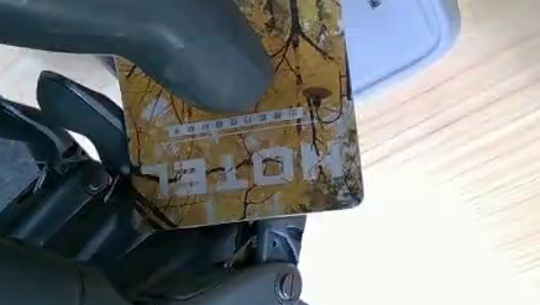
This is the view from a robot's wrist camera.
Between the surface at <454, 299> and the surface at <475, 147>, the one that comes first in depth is the surface at <475, 147>.
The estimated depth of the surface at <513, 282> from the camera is 13.3in.
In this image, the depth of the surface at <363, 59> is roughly 7.2in.
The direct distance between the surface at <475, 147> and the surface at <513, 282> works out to 5.4in.
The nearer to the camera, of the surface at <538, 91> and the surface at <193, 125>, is the surface at <193, 125>.
